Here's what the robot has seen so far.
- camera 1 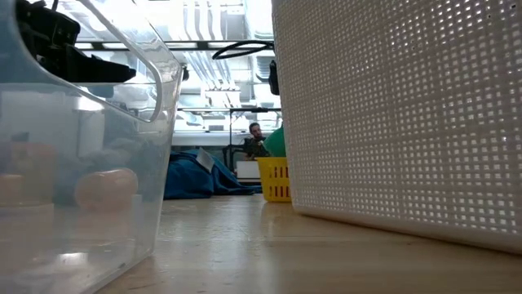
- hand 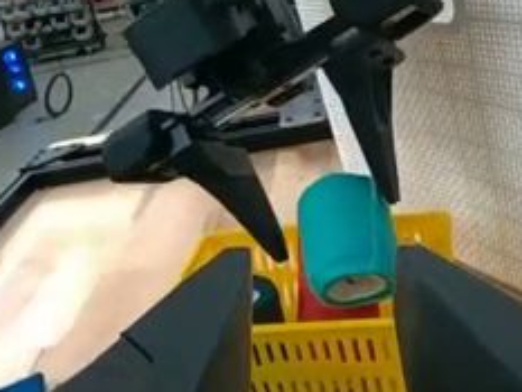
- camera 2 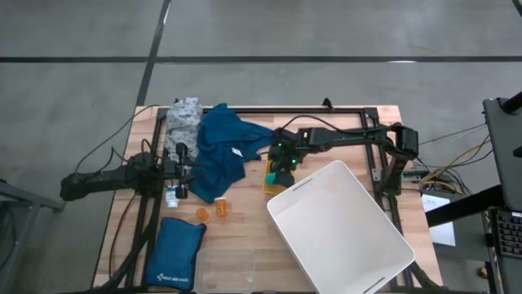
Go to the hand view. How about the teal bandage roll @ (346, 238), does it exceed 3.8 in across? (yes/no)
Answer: no
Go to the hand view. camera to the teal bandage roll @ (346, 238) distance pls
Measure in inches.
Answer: 13.7 in
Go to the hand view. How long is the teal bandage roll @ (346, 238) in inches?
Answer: 2.7 in
